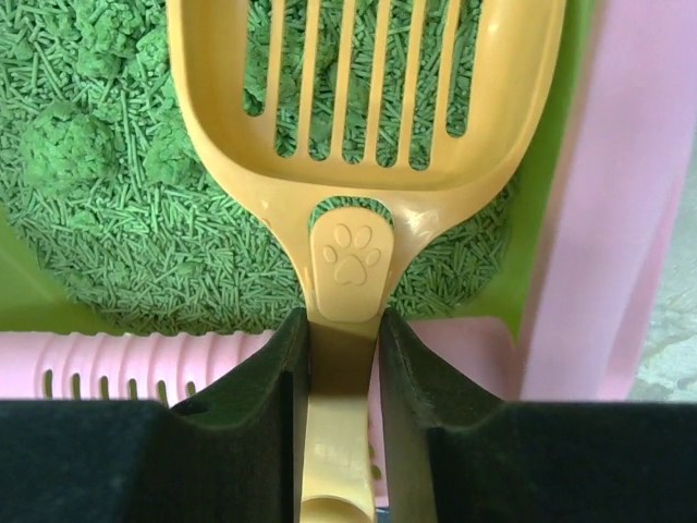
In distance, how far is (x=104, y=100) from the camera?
0.603 ft

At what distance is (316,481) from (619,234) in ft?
0.344

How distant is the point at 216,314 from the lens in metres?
0.238

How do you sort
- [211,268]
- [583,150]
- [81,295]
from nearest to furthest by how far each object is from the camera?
[583,150]
[211,268]
[81,295]

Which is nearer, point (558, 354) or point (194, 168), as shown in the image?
point (558, 354)

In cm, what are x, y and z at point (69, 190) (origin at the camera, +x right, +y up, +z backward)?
(-11.5, 2.9, -19.4)

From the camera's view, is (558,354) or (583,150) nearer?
(583,150)

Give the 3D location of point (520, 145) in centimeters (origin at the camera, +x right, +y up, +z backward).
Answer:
(4.1, 2.7, -11.2)

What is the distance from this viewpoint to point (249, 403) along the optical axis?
7.5cm

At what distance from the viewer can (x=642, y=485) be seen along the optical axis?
0.099 feet

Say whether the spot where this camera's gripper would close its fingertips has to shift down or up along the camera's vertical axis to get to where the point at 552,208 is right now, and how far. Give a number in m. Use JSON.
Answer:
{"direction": "up", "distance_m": 0.027}

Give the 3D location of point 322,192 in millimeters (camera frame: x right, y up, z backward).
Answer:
(-7, 18, -124)

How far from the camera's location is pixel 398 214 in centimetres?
12.6

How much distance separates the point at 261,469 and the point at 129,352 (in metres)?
0.131

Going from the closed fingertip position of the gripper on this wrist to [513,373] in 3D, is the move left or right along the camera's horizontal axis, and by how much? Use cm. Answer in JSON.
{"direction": "right", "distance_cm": 4.3}

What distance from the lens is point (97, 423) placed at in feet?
0.109

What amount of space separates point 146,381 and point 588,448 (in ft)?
0.552

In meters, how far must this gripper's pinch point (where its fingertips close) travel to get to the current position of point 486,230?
0.084

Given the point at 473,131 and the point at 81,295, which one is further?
the point at 81,295

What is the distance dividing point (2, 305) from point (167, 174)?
104 millimetres

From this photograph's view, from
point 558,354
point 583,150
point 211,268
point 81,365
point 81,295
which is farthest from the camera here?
point 81,295

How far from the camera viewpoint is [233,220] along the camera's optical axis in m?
0.206

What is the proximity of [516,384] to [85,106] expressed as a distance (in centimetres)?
18.7

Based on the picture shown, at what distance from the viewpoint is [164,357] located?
171mm

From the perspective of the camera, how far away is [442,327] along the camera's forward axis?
0.148m

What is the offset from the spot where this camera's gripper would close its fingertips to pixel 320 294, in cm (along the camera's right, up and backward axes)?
(-0.7, 0.9, 2.2)

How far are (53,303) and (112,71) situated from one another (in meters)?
0.129
